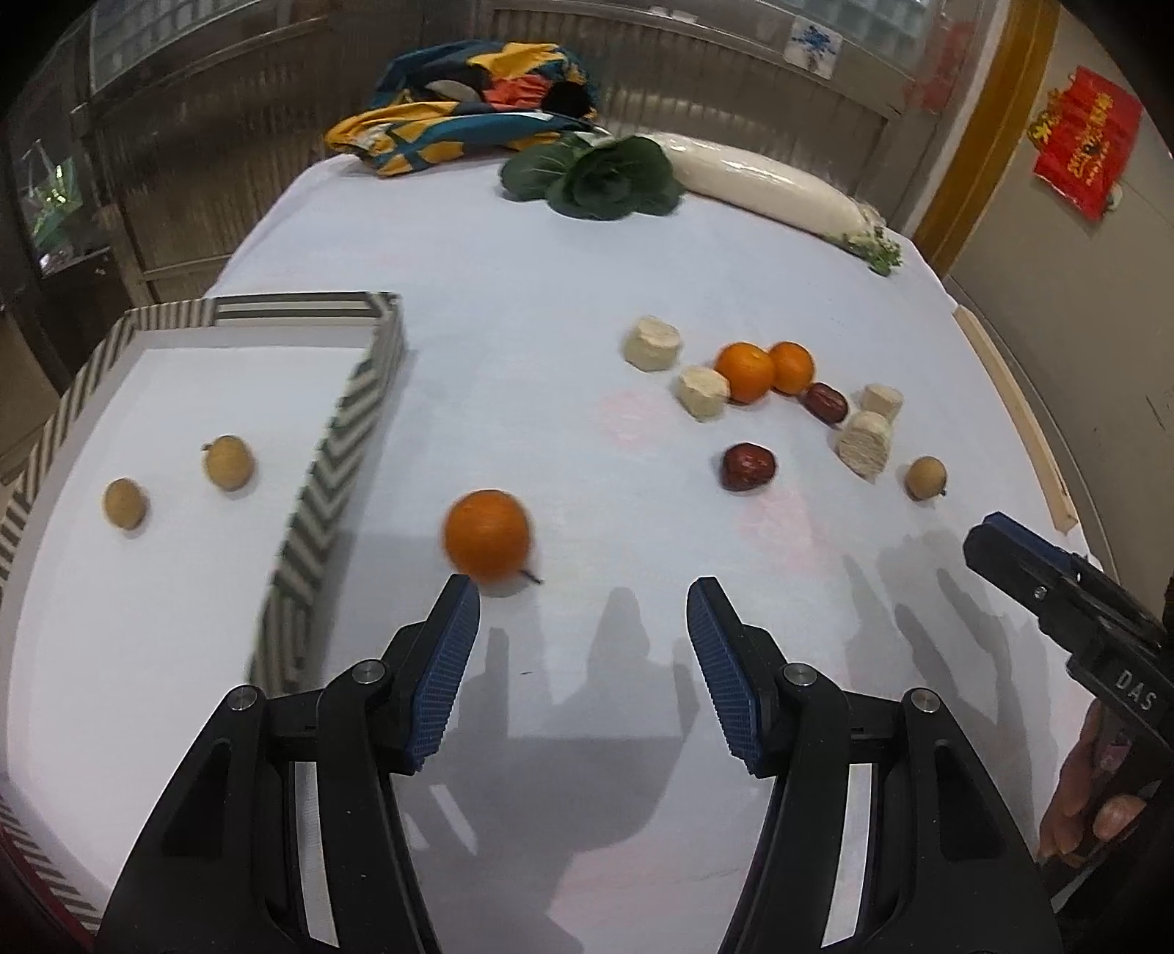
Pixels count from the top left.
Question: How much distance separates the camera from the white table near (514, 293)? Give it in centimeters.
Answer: Close to 25.9 cm.

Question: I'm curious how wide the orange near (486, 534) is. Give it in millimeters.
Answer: It measures about 29 mm.

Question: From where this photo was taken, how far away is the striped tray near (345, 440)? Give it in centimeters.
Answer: 16.0 cm.

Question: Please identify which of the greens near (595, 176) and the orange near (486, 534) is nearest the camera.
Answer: That's the orange.

